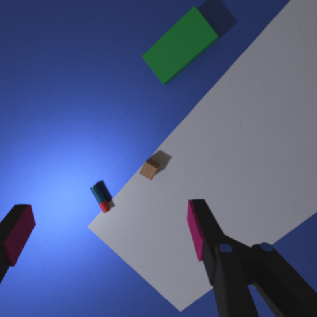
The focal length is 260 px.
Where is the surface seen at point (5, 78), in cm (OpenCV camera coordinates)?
(-26.4, -13.9, 43.3)

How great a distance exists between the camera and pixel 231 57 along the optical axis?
0.361 meters

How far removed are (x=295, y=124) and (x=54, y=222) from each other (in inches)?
17.22

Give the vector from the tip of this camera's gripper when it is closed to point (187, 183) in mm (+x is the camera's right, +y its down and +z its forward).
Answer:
(69, 13, 286)

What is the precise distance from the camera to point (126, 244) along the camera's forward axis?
1.532 ft

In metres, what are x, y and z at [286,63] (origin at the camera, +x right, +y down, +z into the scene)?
(0.165, -0.123, 0.350)

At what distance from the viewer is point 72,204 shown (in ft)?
1.544

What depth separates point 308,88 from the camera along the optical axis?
35.3 centimetres

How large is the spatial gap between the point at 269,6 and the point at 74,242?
0.486 metres

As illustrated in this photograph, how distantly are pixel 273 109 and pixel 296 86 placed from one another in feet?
0.127

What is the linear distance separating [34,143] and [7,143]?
58 mm

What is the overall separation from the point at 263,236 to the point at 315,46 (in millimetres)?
273

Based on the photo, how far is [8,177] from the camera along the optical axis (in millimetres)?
484

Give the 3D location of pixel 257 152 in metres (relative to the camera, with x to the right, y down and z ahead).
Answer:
(0.141, -0.009, 0.385)

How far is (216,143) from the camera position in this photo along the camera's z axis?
0.392m

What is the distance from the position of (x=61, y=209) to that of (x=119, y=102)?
23.2cm

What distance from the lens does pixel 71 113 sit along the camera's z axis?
42.6 cm

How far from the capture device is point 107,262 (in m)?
0.487

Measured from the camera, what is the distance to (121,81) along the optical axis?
1.303ft
